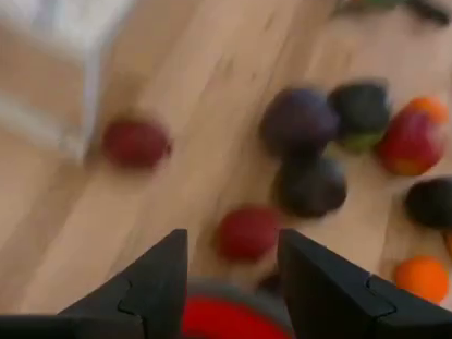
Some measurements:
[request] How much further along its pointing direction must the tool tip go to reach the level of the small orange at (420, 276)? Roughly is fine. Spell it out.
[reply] Sixteen centimetres.
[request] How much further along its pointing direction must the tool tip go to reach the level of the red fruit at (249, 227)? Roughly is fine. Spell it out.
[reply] Thirteen centimetres.
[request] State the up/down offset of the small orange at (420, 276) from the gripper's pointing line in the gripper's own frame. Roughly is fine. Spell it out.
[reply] Twelve centimetres down.
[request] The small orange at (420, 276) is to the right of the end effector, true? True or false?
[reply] True.
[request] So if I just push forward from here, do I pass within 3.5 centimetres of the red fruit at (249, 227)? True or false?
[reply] False.
